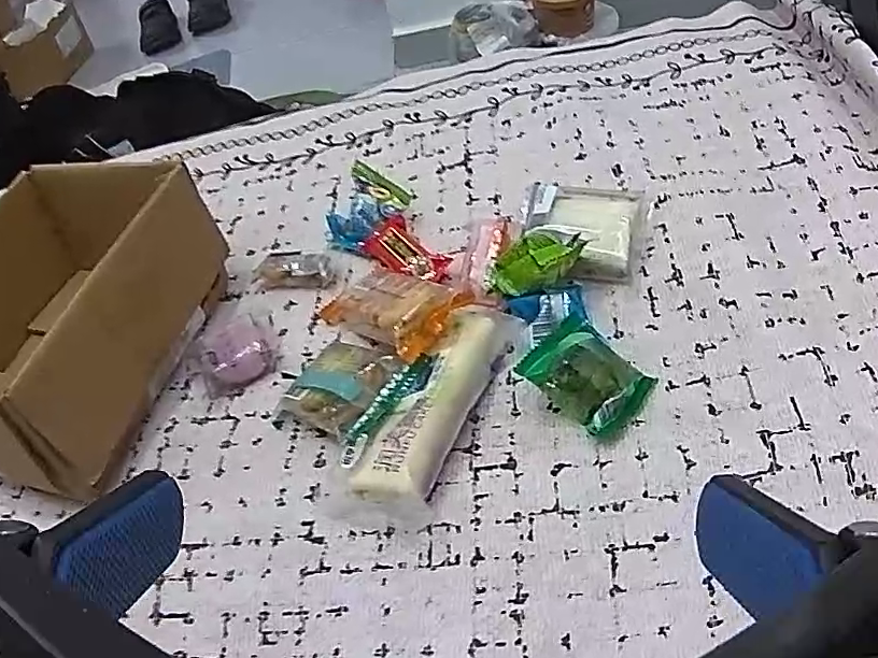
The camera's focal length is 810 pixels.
<question>Sorting detections by x ascending, would the patterned cloth located at (853, 330) come after or before an object sitting exactly at the image centre?</question>
<answer>After.</answer>
<question>After the wrist spins the camera 180 degrees about its viewing axis, where does the cardboard box located at (124, 243) appear, left or right?</question>
<answer>Right.</answer>
